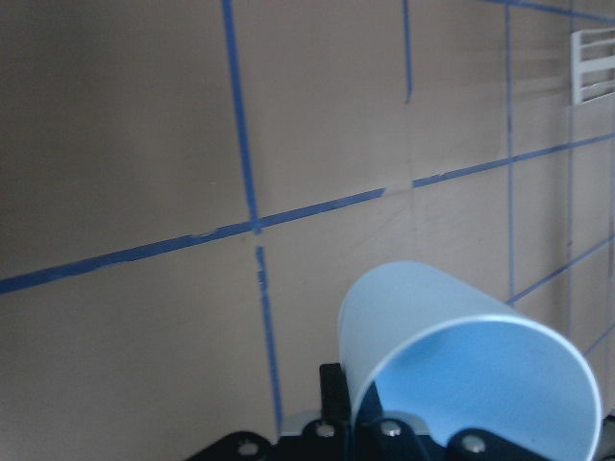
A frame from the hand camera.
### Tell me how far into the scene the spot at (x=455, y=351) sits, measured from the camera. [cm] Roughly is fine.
20 cm

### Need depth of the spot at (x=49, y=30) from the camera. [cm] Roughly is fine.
31 cm

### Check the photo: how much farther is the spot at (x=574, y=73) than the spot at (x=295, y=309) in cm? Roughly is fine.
37 cm

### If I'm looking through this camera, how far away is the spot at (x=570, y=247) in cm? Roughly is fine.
91 cm

